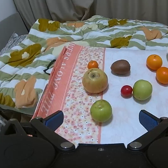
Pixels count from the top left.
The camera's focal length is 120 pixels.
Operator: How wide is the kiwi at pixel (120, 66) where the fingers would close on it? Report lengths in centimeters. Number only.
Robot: 6.4
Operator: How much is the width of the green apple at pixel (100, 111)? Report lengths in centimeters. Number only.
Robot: 5.1
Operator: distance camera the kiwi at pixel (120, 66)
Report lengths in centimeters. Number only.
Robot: 36.3
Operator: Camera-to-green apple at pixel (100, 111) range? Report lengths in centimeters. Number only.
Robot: 25.5
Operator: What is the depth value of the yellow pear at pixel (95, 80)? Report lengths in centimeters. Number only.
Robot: 30.6
